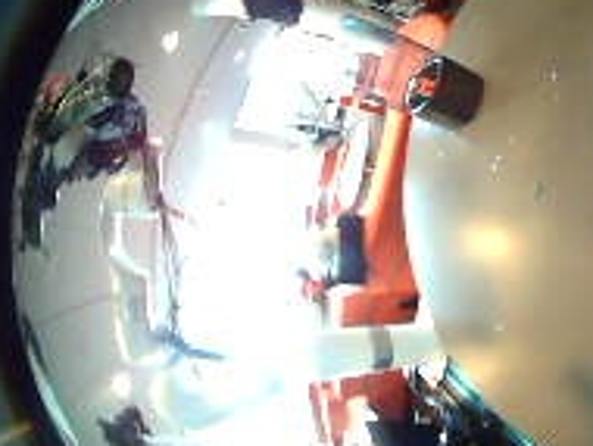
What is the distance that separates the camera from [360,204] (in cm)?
225.0

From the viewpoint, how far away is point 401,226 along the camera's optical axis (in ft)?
3.39

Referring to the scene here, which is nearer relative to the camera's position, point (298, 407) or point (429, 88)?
point (429, 88)

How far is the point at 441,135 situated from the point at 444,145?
28 mm

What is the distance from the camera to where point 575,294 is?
97 mm

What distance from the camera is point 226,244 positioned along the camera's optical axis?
17.451 feet

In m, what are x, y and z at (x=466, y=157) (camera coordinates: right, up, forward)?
(0.253, 0.113, 0.296)

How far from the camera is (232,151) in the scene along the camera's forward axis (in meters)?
5.46

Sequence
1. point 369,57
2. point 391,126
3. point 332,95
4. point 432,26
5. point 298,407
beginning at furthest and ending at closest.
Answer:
point 332,95
point 298,407
point 432,26
point 391,126
point 369,57

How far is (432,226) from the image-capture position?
0.38 metres

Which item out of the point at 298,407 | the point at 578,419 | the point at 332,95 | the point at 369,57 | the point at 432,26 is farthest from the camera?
the point at 332,95

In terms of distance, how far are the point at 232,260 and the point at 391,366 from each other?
509.3cm

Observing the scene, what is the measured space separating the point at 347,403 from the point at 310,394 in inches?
85.38

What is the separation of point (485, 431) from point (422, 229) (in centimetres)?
41.2

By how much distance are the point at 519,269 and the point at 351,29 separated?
1.277 feet

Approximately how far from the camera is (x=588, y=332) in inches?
3.00

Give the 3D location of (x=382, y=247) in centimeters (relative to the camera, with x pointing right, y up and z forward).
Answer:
(39.7, -12.0, 108.0)

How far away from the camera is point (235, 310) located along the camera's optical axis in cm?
497.2

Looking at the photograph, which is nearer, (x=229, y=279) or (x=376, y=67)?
(x=376, y=67)

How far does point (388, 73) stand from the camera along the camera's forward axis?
0.937ft

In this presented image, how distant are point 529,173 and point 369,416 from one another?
207.8 cm

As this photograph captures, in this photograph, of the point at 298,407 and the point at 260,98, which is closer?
the point at 298,407

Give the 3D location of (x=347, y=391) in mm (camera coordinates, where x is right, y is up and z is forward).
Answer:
(265, -1342, 1654)
